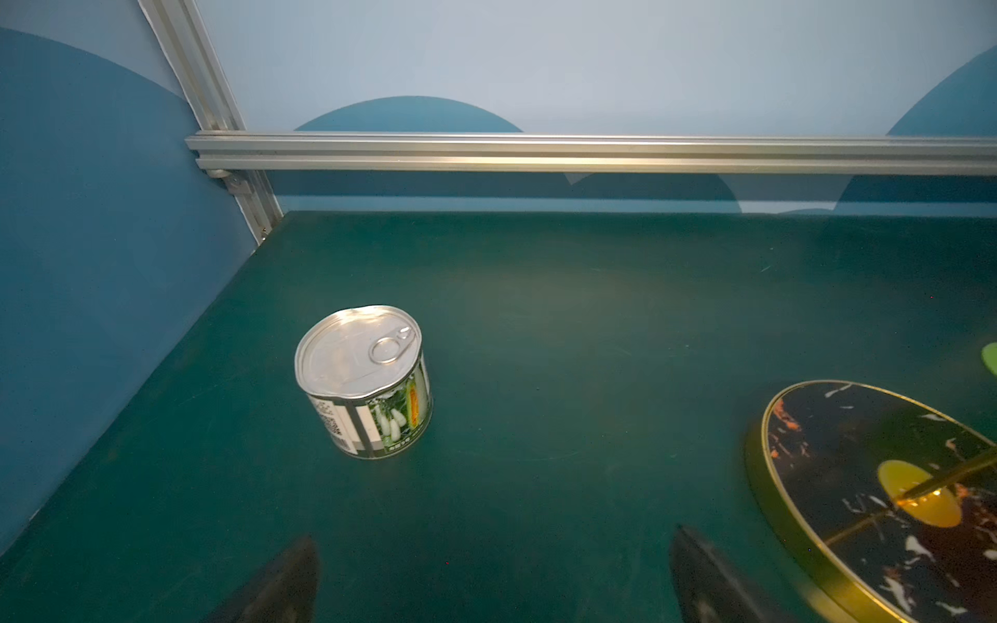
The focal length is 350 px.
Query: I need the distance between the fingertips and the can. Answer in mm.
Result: 134
